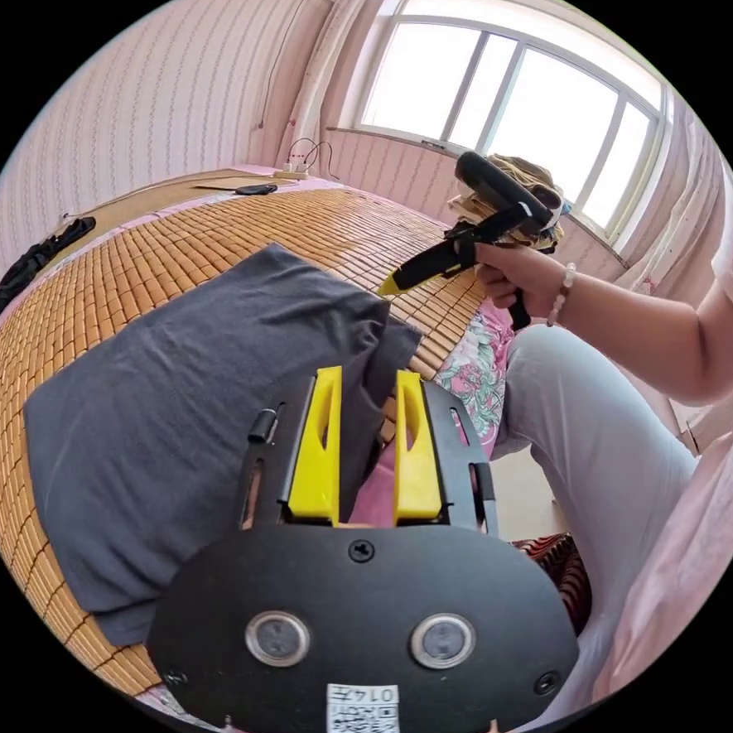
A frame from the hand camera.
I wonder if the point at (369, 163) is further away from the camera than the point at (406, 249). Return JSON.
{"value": true}
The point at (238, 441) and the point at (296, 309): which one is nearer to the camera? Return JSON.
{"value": "point at (238, 441)"}
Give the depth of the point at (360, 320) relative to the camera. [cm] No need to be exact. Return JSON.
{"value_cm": 27}
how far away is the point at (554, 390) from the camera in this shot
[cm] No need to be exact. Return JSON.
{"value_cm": 25}
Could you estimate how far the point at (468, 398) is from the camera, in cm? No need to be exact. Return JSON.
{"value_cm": 26}
